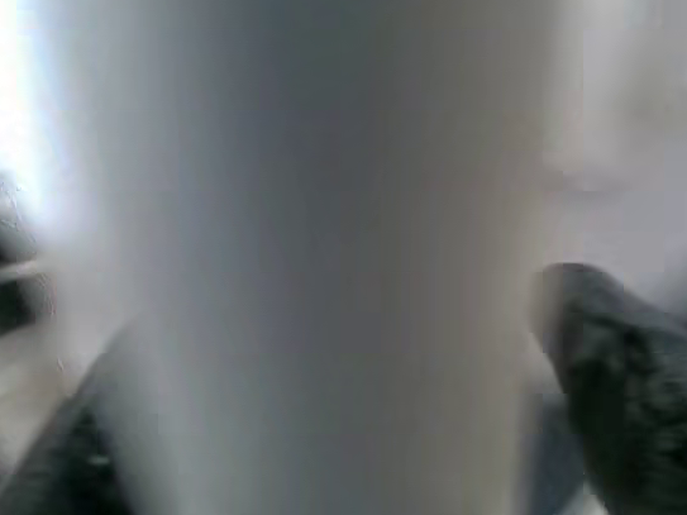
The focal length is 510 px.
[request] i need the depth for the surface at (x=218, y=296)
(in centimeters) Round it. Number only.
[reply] 10
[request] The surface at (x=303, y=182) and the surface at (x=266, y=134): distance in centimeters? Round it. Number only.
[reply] 1
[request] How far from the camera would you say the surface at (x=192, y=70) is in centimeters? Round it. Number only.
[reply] 9
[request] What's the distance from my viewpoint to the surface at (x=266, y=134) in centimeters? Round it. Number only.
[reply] 9
